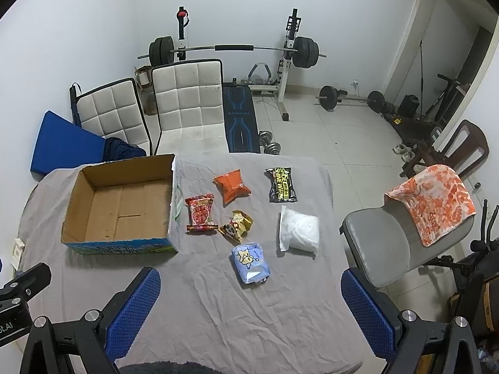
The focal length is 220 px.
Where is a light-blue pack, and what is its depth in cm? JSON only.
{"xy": [250, 261], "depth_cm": 50.4}
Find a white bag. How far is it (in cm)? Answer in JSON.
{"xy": [299, 229], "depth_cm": 54.3}
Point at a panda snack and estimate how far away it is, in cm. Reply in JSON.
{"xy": [236, 227], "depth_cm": 54.2}
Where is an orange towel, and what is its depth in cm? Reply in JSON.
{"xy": [432, 203], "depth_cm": 76.0}
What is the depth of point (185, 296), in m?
0.478
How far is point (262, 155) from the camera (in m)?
0.725
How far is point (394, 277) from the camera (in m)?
0.830
